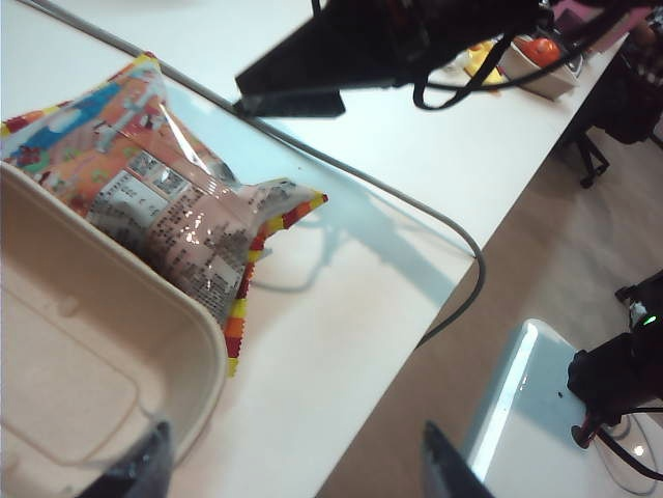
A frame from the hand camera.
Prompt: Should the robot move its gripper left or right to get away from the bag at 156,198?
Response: right

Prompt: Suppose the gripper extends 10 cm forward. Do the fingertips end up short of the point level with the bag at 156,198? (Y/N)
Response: Y

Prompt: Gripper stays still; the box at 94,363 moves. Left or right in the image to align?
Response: right

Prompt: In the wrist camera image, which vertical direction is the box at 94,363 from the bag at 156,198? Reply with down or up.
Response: down

